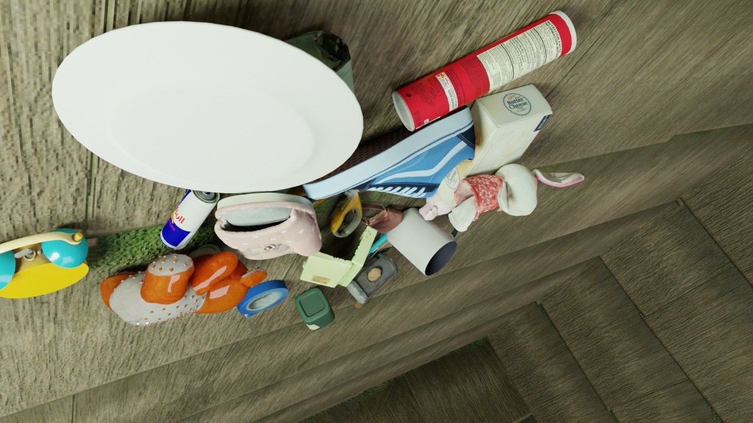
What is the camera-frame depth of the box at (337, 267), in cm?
89.7
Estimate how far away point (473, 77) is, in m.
0.601
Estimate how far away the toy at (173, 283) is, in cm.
67.2
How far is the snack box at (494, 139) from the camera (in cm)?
82.0
